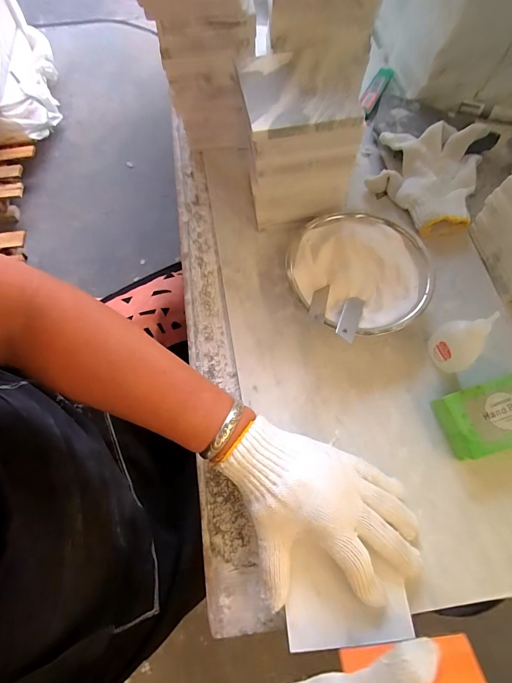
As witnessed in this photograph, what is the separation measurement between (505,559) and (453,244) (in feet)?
1.079

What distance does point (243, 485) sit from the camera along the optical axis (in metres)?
0.281

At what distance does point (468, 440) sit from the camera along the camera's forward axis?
31.2cm

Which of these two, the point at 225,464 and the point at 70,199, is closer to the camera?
the point at 225,464

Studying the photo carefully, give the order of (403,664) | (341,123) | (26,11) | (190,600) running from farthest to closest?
(26,11) → (190,600) → (341,123) → (403,664)

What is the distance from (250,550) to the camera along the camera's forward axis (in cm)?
31.4

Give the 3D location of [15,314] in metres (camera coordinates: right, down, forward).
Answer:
(-0.158, -0.017, 0.220)

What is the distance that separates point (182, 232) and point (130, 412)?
26.6 centimetres

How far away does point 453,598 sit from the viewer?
0.961ft

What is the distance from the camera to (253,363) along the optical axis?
36.8 centimetres

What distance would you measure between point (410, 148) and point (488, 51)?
0.588 feet

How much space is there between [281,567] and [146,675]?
1024 millimetres

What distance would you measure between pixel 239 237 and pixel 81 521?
0.344 metres

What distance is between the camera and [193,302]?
409 millimetres

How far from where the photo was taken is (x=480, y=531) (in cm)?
30.7

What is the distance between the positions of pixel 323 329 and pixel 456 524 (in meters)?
0.215

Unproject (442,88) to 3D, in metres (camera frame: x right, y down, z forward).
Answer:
(0.266, -0.362, 0.504)

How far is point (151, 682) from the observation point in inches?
35.94

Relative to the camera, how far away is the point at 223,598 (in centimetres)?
30.8

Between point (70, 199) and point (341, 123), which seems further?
point (70, 199)

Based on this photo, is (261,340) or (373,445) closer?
(373,445)

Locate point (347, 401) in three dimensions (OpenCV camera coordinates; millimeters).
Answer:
(93, 61, 353)

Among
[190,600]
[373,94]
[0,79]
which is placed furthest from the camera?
[0,79]
